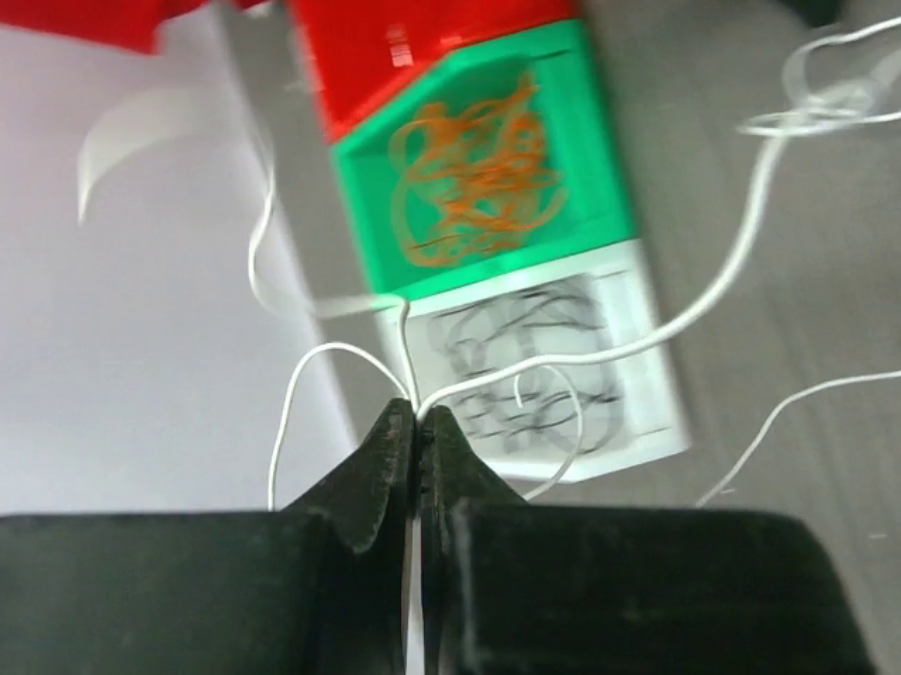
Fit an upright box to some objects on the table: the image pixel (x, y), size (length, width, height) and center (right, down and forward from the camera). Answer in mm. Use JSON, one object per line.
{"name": "green tray", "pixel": [596, 213], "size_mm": [178, 121, 79], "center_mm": [19, -99, 386]}

